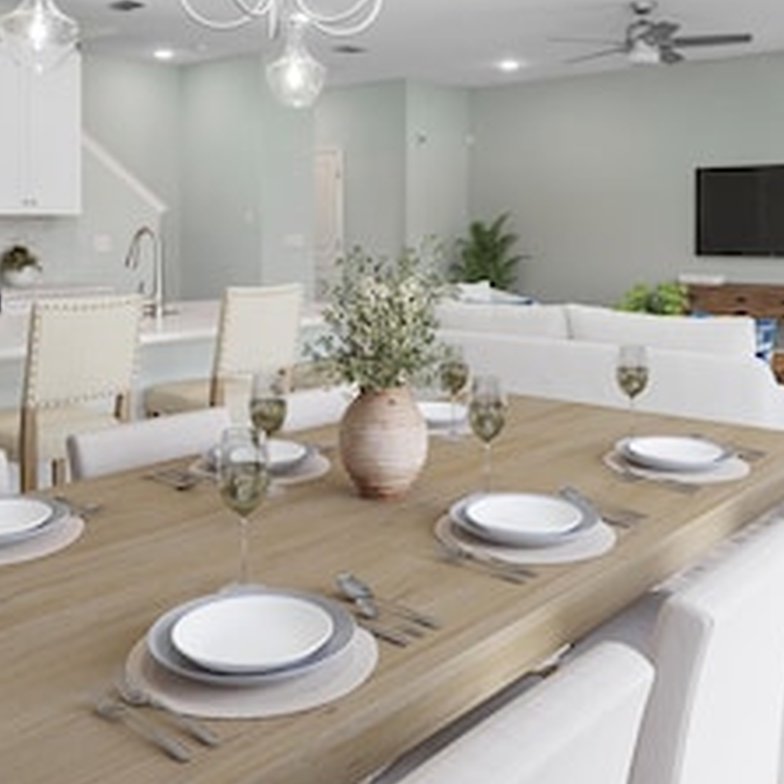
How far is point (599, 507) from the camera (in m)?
1.75
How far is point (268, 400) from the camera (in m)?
1.82
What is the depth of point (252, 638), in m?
1.21
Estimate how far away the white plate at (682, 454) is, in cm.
208.6
